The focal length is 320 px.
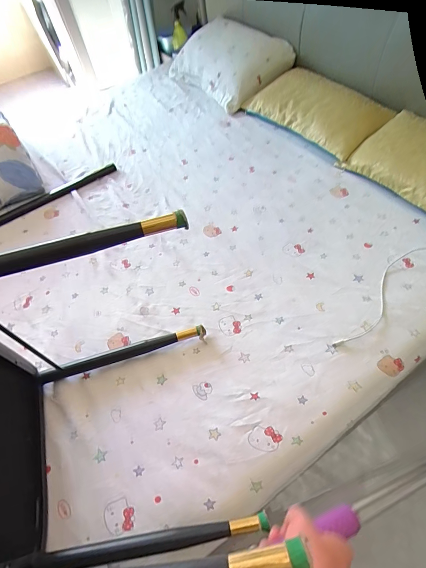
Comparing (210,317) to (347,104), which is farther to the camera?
(347,104)

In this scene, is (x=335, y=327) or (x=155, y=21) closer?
(x=335, y=327)

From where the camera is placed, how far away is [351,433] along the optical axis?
1052 millimetres

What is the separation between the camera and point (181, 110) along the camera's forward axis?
1.366 meters

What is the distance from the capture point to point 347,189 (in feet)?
3.201

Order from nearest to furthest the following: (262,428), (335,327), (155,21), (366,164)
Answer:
1. (262,428)
2. (335,327)
3. (366,164)
4. (155,21)

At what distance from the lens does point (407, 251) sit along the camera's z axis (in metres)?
0.811

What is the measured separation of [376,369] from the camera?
2.145 ft

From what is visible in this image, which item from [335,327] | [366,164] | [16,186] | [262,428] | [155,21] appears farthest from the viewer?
[155,21]

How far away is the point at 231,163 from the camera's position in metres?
1.122

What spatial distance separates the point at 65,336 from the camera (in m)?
0.763

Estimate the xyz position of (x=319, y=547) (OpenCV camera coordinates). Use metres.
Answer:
(0.114, 0.280, 0.341)

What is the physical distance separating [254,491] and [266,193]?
792mm

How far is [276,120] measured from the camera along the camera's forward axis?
3.863 ft

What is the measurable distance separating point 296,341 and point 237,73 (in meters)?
1.100

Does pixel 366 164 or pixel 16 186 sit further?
pixel 16 186

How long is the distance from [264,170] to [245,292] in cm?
49.6

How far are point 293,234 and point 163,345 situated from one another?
470 mm

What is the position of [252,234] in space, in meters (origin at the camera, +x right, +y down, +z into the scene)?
(0.114, -0.143, 0.918)

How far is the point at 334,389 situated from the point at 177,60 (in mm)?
1592

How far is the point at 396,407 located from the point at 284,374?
616 millimetres

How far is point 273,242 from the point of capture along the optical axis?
2.916 feet

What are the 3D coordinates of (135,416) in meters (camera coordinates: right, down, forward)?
(-0.157, 0.267, 0.648)
